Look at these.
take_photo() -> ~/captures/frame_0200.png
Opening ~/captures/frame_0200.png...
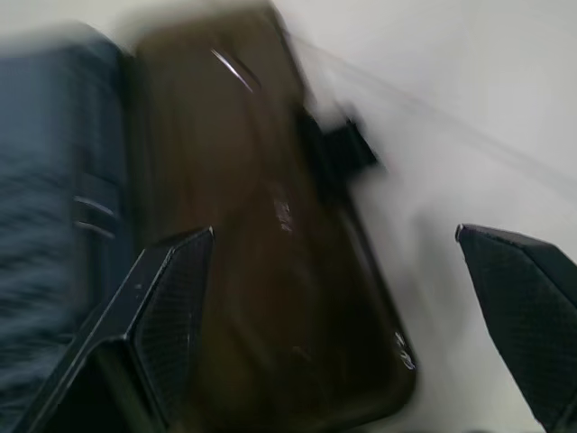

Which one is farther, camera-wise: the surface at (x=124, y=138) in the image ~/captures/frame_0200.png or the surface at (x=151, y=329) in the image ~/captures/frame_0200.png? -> The surface at (x=124, y=138) in the image ~/captures/frame_0200.png is the more distant one.
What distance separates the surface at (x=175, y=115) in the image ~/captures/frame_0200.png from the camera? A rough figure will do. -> Its depth is about 181 millimeters.
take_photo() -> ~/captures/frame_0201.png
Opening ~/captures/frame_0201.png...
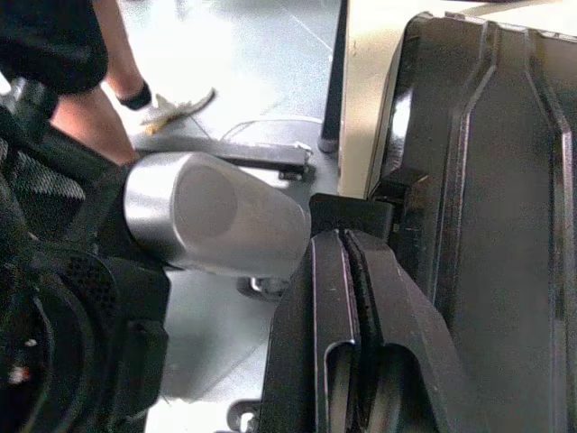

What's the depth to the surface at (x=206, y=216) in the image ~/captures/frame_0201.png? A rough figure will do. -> About 281 millimeters.
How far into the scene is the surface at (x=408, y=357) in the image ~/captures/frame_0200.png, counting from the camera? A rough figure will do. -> Estimated at 128 millimeters.
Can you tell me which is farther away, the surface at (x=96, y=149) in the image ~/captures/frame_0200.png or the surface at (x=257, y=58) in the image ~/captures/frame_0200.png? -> The surface at (x=257, y=58) in the image ~/captures/frame_0200.png is farther.
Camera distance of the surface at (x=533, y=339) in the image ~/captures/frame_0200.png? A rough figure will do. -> 70 millimeters from the camera.
